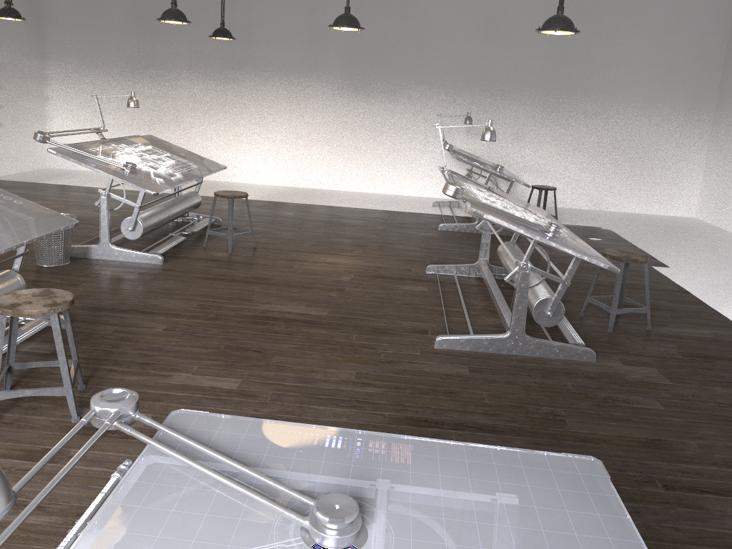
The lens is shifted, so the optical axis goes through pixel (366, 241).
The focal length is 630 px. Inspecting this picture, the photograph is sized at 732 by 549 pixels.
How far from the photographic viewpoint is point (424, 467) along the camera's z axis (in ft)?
4.06

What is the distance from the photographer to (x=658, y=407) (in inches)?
130

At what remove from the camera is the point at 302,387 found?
3254 mm

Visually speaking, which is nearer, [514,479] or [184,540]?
[184,540]

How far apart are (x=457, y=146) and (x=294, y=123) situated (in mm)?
2595

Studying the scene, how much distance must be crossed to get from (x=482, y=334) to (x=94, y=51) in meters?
8.56

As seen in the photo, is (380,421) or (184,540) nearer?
(184,540)

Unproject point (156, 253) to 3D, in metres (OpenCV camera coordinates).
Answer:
(-1.76, 0.10, 5.34)

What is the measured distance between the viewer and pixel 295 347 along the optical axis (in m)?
3.75

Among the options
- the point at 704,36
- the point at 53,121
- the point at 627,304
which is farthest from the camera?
the point at 53,121

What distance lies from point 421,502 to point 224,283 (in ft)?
13.0

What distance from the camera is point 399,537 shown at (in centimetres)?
103

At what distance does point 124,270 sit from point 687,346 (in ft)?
13.7

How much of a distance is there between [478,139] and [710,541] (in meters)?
8.04

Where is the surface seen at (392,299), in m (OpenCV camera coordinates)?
(0.20, 0.44, 4.78)

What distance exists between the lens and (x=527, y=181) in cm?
994

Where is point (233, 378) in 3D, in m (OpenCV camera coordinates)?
(-0.69, 0.71, 3.29)

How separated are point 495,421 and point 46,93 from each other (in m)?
9.64

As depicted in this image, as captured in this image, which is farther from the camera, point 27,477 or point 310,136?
point 310,136

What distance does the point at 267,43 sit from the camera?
9.72 metres

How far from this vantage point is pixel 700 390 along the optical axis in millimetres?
3548

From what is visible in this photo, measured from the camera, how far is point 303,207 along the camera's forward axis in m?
8.36

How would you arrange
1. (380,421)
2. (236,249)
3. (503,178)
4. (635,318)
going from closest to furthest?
(380,421), (635,318), (236,249), (503,178)
